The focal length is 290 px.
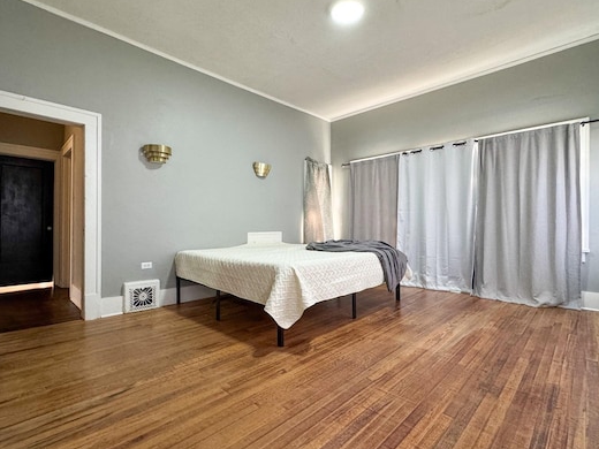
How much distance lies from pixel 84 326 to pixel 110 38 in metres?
2.77

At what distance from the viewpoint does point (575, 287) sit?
3012mm

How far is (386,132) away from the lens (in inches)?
182

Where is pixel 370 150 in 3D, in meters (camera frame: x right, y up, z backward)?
(1.16, 1.23, -4.81)

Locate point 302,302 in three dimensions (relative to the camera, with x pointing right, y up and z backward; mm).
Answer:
(18, -566, -2120)

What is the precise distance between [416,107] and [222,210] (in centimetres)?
314

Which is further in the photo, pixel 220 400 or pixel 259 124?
pixel 259 124

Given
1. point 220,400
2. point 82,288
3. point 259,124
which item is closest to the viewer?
point 220,400

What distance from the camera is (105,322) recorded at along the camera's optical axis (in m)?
2.61

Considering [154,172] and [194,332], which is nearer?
[194,332]

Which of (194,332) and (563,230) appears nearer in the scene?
(194,332)

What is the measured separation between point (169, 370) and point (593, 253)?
13.1 ft

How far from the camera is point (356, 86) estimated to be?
4056 mm

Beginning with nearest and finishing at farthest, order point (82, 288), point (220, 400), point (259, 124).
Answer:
point (220, 400) < point (82, 288) < point (259, 124)

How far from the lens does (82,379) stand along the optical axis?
1.67 m

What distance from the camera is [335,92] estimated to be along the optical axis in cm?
424

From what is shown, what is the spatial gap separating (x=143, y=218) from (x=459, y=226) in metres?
3.83

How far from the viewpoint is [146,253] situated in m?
3.09

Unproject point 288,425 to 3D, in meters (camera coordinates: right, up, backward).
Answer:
(-0.05, -0.90, -1.30)

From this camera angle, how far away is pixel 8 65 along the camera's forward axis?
7.66 ft

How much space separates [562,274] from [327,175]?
339 cm

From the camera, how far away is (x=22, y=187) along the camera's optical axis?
4181 mm

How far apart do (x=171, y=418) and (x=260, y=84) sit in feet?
12.6
